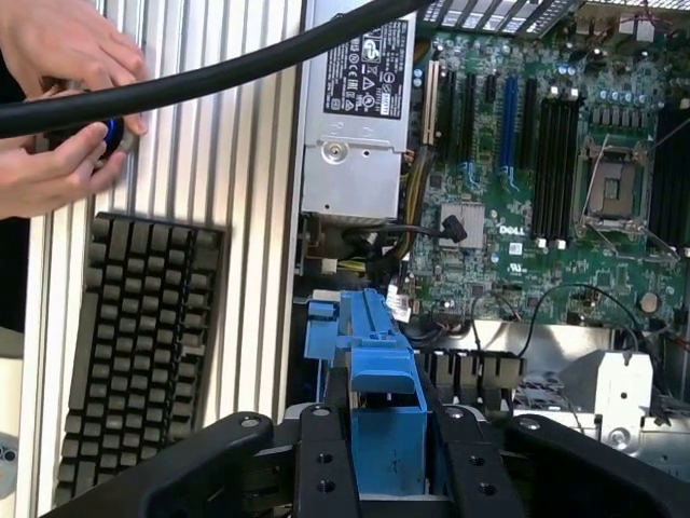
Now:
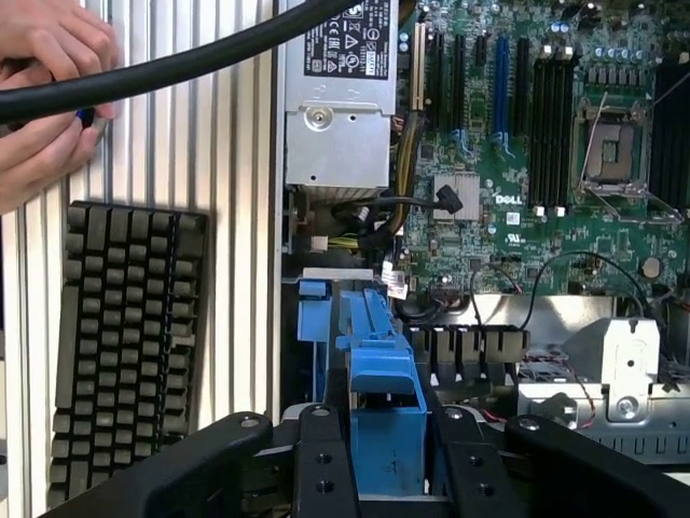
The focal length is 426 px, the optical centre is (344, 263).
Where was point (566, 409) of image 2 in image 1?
hidden
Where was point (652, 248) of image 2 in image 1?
[651, 284]
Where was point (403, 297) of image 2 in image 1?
[406, 320]
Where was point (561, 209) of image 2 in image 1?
[561, 242]
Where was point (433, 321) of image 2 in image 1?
[434, 344]
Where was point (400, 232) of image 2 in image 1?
[406, 258]
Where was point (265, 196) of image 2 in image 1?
[280, 217]
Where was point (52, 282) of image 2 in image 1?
[73, 287]
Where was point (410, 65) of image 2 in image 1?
[422, 99]
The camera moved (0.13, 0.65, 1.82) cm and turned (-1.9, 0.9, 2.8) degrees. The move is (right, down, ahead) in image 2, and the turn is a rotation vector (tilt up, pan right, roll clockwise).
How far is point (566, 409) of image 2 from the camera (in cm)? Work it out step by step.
Match in image 1: hidden, so can't triangulate
Depth ≈ 28.6 cm
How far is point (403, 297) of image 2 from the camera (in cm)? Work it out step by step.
Match in image 1: (406, 320)
Lens distortion: small
With the camera's turn undone = (406, 320) rotated by (1.9, -0.9, -2.8) degrees = (401, 303)
Shift in y = 303 - 297 = 6 px, too small to triangulate
Depth ≈ 35.8 cm
